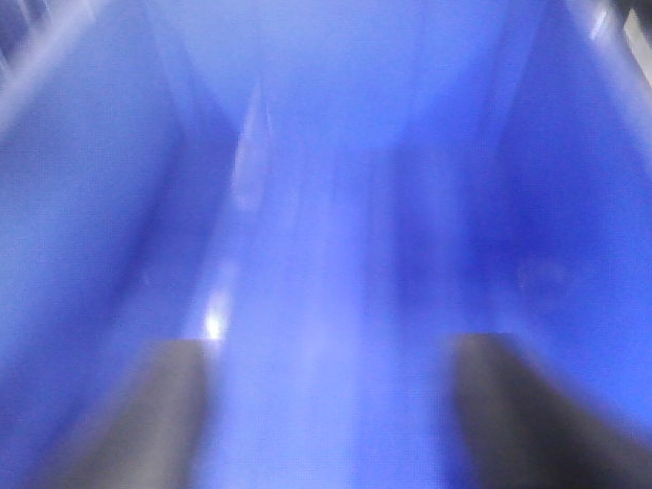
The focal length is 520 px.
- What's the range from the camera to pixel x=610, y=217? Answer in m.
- approximately 0.289 meters
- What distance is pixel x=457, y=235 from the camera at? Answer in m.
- approximately 0.436 meters
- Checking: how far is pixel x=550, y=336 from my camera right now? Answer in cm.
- approximately 36.1 centimeters
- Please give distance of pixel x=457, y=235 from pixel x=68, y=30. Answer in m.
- approximately 0.323 meters
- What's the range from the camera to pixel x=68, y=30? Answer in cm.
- approximately 33.0 centimeters
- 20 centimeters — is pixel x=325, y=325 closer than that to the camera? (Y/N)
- N
